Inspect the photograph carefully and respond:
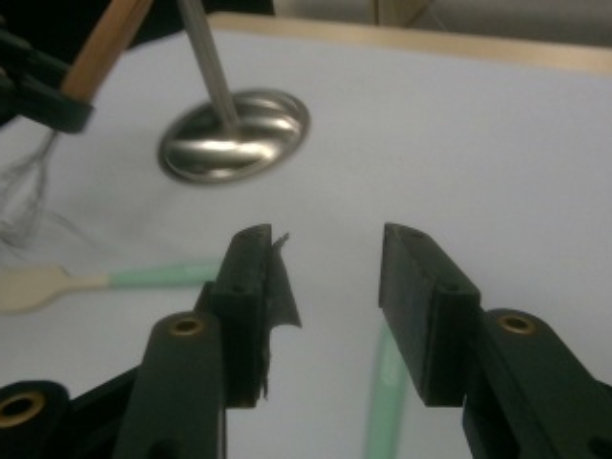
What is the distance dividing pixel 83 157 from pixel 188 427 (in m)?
0.424

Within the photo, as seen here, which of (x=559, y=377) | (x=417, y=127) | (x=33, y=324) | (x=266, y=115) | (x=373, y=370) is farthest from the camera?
(x=266, y=115)

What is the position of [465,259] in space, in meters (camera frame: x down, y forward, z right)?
(0.019, 0.264, 0.100)

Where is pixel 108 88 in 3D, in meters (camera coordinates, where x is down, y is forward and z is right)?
(-0.172, 0.497, -0.243)

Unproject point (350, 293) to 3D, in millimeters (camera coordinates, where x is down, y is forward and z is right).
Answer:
(40, 259, 28)

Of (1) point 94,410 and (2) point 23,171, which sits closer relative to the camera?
(1) point 94,410

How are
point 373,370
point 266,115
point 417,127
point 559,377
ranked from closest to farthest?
point 559,377
point 373,370
point 417,127
point 266,115

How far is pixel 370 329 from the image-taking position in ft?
0.792

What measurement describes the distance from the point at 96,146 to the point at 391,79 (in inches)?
12.07

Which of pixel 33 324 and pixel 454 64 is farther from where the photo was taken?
pixel 454 64

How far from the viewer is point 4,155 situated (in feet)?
1.413

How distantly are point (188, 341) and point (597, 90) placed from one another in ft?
1.351

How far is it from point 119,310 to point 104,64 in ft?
0.529

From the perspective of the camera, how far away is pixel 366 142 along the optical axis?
0.357 metres

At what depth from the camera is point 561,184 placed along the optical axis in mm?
293

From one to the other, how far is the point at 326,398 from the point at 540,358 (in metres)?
0.171

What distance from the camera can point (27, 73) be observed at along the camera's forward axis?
24.9 centimetres

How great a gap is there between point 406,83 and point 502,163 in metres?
0.139

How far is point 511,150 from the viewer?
1.061 ft

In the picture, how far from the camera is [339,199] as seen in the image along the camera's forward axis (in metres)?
0.315

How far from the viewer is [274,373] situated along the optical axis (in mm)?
232

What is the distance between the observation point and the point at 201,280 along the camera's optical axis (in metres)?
0.282

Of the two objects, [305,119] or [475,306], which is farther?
[305,119]
